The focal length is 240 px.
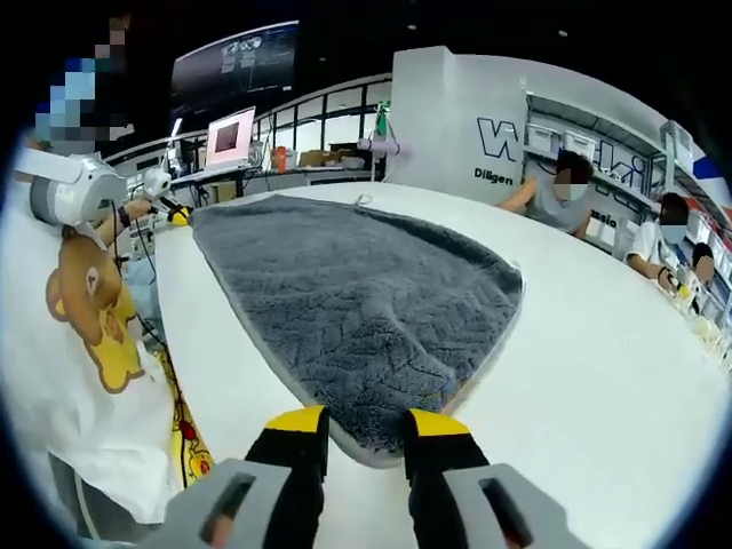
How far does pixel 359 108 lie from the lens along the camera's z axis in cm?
338.0

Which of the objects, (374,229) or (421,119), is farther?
(421,119)

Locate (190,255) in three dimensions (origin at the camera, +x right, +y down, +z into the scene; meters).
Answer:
(-0.299, -0.066, 0.322)

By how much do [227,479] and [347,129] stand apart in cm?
485.2

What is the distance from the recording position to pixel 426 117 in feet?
8.37

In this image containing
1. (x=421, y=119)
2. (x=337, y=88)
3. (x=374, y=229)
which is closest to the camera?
(x=374, y=229)

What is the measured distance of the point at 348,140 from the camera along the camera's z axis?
3.82 m

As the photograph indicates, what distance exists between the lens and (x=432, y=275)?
0.27 metres

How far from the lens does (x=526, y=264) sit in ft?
1.13

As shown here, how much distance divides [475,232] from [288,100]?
5919 mm

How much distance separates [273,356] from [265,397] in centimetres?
3.5

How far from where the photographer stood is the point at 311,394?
0.13 meters

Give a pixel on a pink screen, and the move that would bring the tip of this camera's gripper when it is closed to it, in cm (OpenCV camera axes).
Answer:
(231,135), offset (-57.2, -71.0, 58.4)

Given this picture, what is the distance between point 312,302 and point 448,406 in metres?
0.14

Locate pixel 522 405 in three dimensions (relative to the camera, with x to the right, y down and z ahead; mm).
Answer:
(104, 75, 127)

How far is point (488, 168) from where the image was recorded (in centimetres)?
253.0

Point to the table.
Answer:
[595,366]

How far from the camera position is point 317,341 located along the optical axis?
0.17 meters

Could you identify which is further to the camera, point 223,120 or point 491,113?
point 491,113
